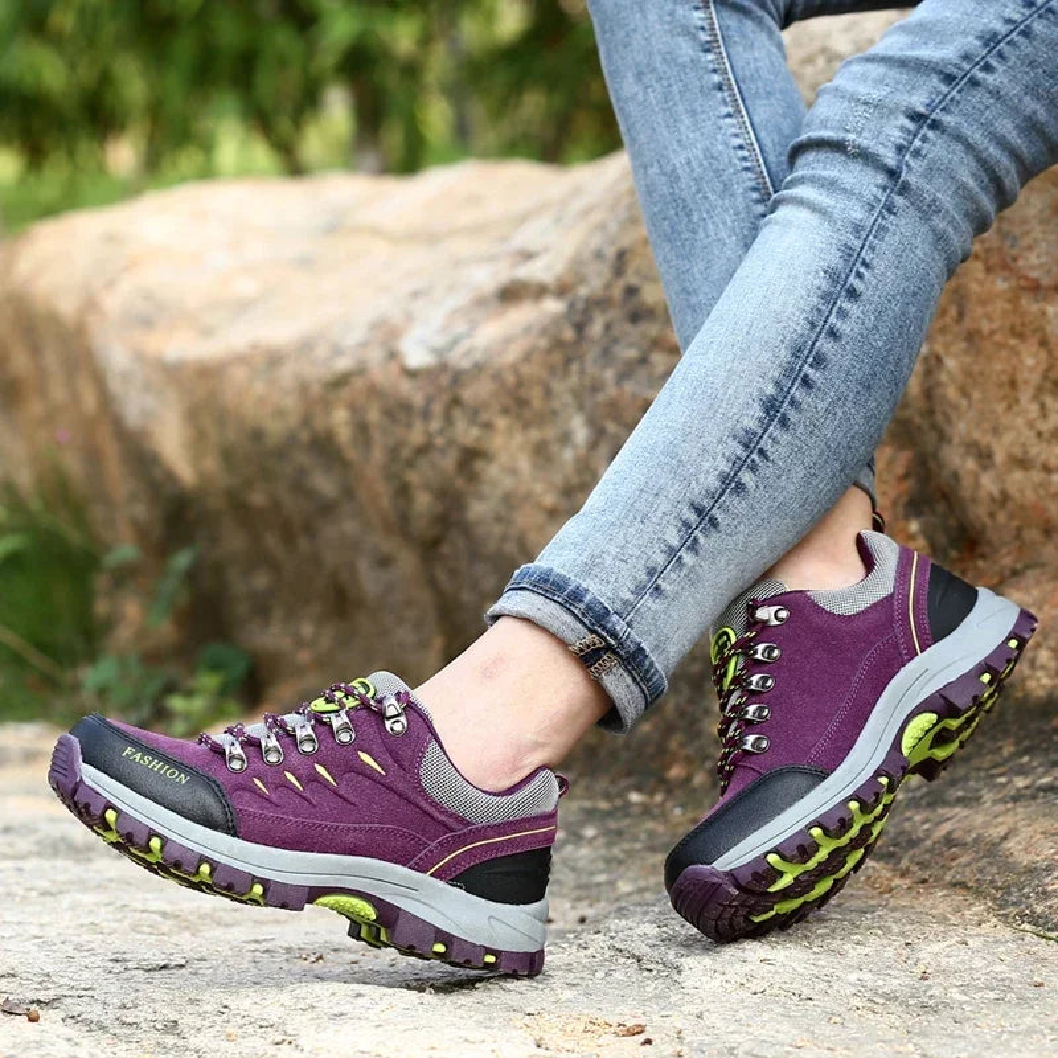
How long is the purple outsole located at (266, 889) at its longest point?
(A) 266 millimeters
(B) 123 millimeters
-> (A) 266 millimeters
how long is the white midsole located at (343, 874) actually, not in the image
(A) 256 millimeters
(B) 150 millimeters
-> (A) 256 millimeters
